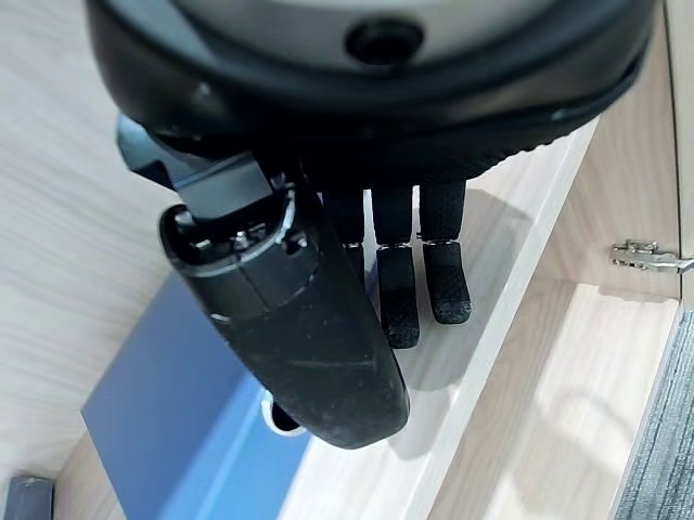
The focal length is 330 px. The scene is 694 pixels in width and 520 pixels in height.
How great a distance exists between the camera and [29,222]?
276mm

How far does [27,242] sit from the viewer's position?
0.279m

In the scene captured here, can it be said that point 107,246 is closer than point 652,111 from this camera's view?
No

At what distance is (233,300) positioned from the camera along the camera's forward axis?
0.198ft

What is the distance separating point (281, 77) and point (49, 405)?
0.422m

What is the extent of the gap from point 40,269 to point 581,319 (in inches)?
23.03

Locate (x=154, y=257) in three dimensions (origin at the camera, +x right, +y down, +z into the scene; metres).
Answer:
(-0.198, -0.013, 0.342)

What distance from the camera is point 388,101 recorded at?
46mm

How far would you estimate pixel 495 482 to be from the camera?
0.396m

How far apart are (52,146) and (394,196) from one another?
11.94 inches

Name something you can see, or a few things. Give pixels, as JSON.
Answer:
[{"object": "pale wood shelf", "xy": [510, 293]}]

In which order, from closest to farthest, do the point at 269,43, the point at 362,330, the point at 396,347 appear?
the point at 269,43
the point at 362,330
the point at 396,347

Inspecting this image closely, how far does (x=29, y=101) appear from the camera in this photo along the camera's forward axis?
0.829 ft

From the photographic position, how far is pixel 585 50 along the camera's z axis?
4.2 centimetres

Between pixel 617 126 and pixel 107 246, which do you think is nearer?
pixel 617 126

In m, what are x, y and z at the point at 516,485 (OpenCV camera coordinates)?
(0.199, 0.252, 0.380)

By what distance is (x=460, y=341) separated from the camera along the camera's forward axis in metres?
0.134

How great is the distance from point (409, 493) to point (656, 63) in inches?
9.88
